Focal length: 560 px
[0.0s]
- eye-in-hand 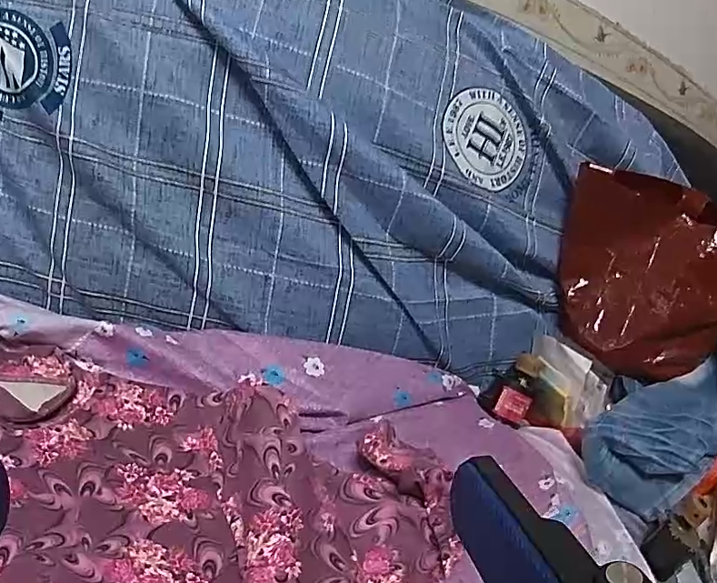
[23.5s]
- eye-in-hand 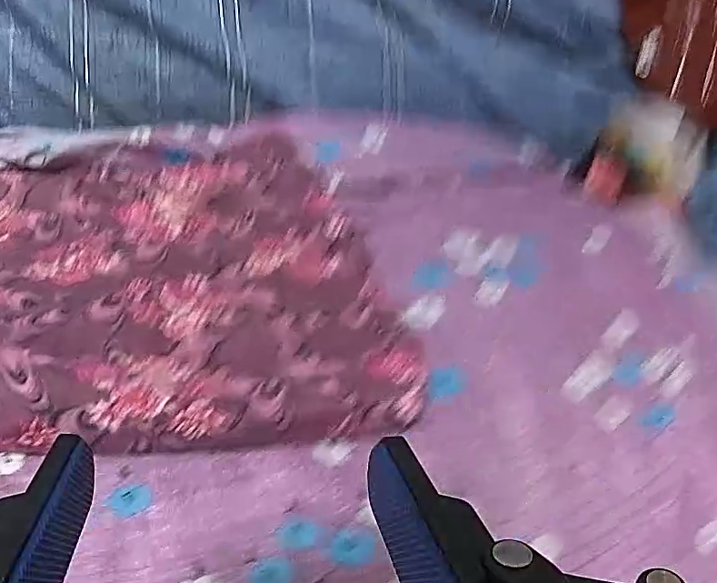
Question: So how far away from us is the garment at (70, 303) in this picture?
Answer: 29.4 cm

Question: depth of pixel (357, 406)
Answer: 27.5 cm

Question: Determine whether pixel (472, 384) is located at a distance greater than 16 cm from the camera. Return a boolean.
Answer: True

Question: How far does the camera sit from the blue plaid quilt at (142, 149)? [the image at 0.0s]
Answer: 51.2 cm

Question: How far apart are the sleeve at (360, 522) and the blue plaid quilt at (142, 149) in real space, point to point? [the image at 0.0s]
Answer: 40.2 cm

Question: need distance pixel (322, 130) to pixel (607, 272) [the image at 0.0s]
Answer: 41.4 cm

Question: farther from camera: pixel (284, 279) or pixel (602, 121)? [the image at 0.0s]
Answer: Pixel (602, 121)

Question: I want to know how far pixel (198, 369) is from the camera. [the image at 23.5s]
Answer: 27.9 cm

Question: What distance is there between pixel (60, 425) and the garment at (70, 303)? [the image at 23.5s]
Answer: 8.5 cm

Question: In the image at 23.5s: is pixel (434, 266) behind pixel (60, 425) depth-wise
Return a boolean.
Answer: True

